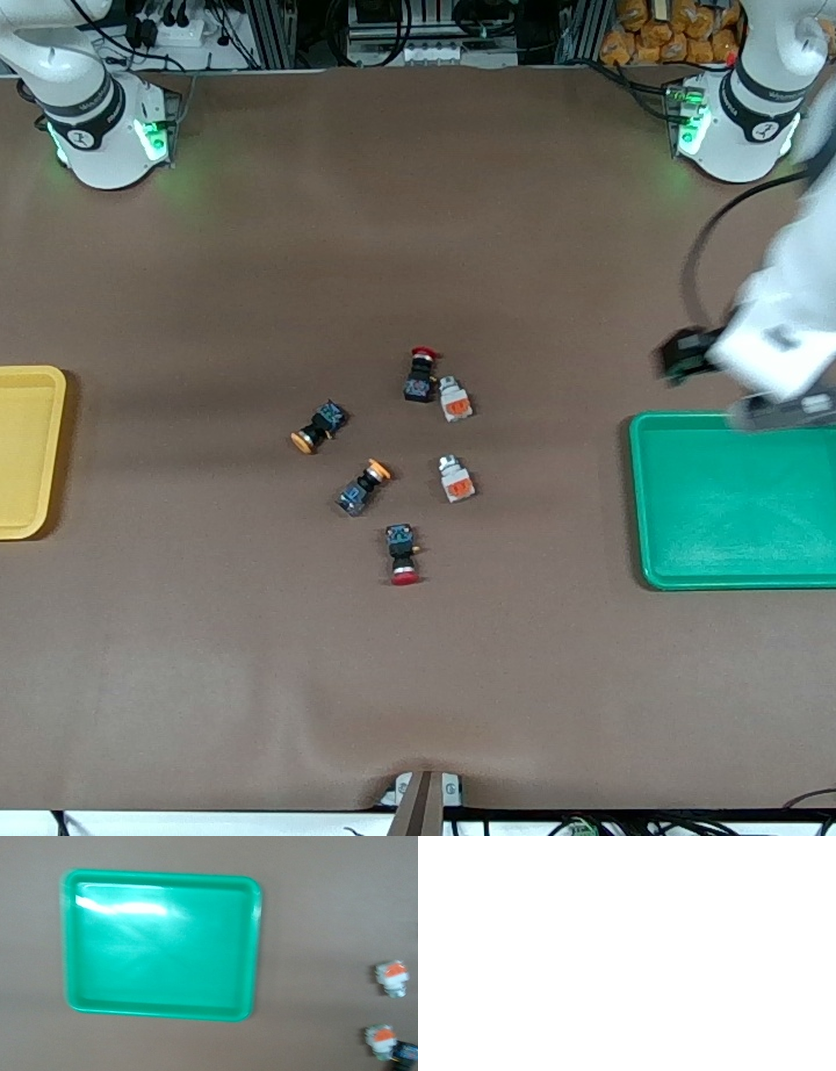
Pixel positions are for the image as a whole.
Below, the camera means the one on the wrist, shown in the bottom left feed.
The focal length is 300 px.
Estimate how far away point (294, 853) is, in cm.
50.8
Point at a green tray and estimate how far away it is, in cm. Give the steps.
Location: (162, 945)
Edges: (62, 938), (257, 950)
Apparent size = sqrt((257 - 62)**2 + (950 - 938)**2) = 195 px
Real size ~ 34.1 cm
Depth = focal length * real size / apparent size = 300 * 34.1 / 195 = 52.5 cm
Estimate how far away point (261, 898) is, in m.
0.52
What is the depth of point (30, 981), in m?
0.56
